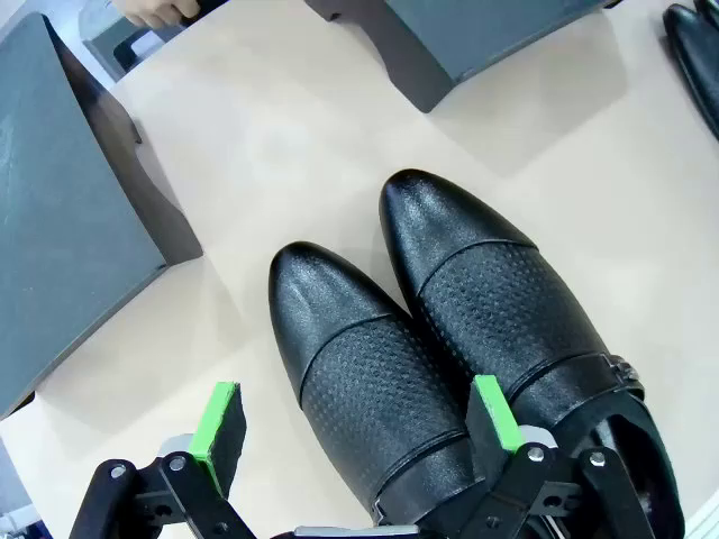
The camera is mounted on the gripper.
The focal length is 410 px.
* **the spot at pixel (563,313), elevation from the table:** 0.06m
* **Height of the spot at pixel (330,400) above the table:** 0.05m
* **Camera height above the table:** 0.25m
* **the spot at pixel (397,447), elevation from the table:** 0.07m
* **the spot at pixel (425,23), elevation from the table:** 0.07m
